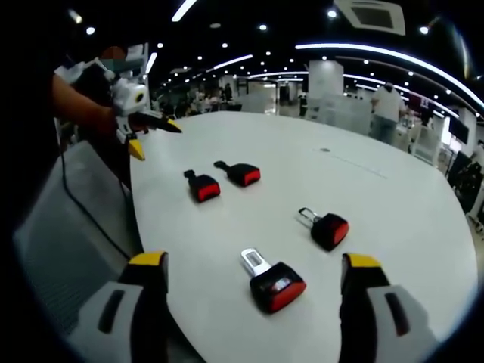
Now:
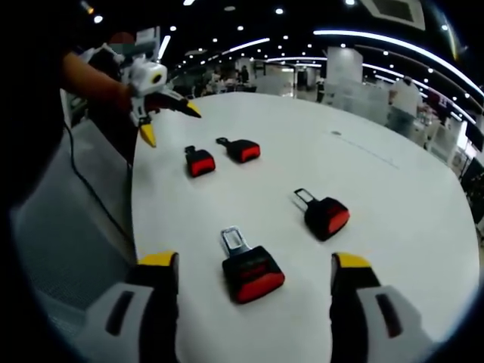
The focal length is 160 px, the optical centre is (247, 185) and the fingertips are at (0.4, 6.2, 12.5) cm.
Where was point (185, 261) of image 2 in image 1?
[210, 282]
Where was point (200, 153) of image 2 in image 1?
[202, 179]
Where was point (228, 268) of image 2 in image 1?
[254, 284]
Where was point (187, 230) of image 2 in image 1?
[205, 253]
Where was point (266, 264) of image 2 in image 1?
[289, 276]
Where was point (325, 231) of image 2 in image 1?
[331, 242]
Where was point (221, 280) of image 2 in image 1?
[250, 296]
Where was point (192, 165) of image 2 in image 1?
[198, 191]
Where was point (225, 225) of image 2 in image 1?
[243, 247]
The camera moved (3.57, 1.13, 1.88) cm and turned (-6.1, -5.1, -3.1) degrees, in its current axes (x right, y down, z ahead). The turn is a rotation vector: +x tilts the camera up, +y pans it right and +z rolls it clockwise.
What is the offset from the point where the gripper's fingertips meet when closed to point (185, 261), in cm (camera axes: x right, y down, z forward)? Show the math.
In image 1: (210, 282)
Lens distortion: large, but it mostly cancels out here
Corrected for the turn = (210, 282) rotated by (6.1, 5.1, 3.1) degrees = (222, 257)
Shift in x = 222 - 185 = 37 px
Pixels from centre = 222 - 247 = -25 px
Depth = (focal length * move right - pixels from centre * move ahead) / shift = (160 * 3.57 - (-25) * 1.88) / 37 = (571.2 - (-47)) / 37 = 618.2 / 37 = 16.7 cm
Right of the camera: about -7.4 cm
Down from the camera: about 9.0 cm
Offset = (right, down, depth) - fingertips = (-7.4, 9.0, 16.7) - (0.4, 6.2, 12.5) = (-7.8, 2.8, 4.2) cm
Would closing now pinch that exact spot? no
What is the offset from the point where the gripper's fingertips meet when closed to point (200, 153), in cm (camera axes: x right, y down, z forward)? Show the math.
In image 1: (202, 179)
Lens distortion: too large to triangulate
Estimated depth: about 30.8 cm
Right of the camera: about -9.5 cm
Down from the camera: about -6.4 cm
Offset = (right, down, depth) - fingertips = (-9.5, -6.4, 30.8) - (0.4, 6.2, 12.5) = (-9.9, -12.6, 18.3) cm
Would closing now pinch that exact spot? no
